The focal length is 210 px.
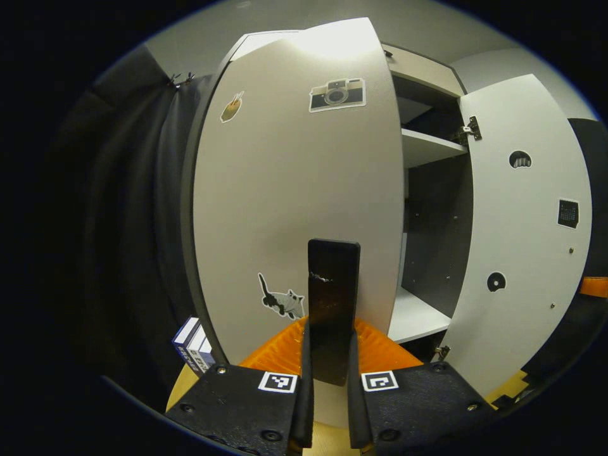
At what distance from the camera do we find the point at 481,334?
22.2 cm

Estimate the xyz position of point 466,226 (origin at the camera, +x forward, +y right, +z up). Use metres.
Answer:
(0.319, 0.332, 0.005)

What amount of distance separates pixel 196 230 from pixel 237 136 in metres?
0.142

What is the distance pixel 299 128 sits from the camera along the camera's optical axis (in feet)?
0.568

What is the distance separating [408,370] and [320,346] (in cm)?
6.9

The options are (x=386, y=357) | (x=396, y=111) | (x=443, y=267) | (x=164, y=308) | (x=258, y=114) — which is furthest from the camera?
(x=164, y=308)

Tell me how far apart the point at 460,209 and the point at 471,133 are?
0.626 feet

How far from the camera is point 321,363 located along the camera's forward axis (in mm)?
114

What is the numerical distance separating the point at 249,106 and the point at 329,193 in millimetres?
160

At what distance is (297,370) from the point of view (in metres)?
0.078

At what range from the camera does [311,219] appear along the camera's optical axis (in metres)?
0.178

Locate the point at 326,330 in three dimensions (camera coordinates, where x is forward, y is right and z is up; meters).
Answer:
(0.112, 0.012, -0.073)

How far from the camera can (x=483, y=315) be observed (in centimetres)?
23.2

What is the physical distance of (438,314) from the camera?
386 millimetres

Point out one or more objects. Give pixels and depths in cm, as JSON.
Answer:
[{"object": "shelves", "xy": [430, 147], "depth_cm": 32.2}]

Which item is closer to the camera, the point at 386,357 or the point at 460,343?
the point at 386,357

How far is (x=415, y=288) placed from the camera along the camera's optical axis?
20.22 inches

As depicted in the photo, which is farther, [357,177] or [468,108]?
[468,108]
